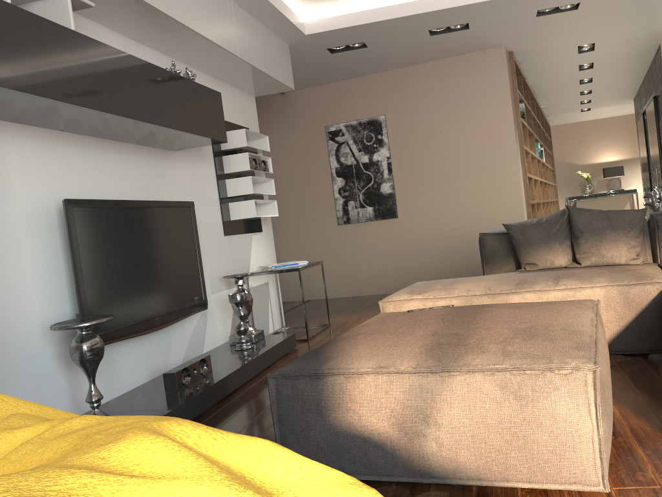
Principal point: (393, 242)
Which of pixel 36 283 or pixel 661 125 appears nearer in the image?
pixel 36 283

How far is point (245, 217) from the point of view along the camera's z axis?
14.3ft

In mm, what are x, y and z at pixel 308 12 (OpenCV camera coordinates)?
(-726, -1973, 4878)

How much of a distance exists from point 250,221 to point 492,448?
11.6 feet

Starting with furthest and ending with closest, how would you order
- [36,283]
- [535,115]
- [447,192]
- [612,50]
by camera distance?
[535,115] > [612,50] > [447,192] > [36,283]

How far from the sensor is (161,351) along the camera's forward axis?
131 inches

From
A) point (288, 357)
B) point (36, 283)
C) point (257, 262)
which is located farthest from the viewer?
point (257, 262)

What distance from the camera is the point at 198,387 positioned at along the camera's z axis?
289 cm

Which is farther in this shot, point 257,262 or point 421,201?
point 421,201

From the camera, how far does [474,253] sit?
6209 millimetres

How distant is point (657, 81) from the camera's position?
723 cm

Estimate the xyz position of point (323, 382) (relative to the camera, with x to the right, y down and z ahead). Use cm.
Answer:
(-22, 44, 182)

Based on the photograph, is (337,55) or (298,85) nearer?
(337,55)

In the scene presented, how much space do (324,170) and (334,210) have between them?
0.49 meters

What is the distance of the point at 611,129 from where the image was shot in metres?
12.5

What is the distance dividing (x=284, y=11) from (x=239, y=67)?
1.93 feet

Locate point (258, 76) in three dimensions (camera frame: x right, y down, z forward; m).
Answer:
(-1.07, -1.32, 4.50)

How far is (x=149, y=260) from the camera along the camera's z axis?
309 centimetres

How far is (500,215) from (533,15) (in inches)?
79.0

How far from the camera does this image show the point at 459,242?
6259 millimetres

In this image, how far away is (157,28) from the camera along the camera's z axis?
329 cm

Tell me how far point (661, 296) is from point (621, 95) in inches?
318

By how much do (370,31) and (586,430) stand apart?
423 cm
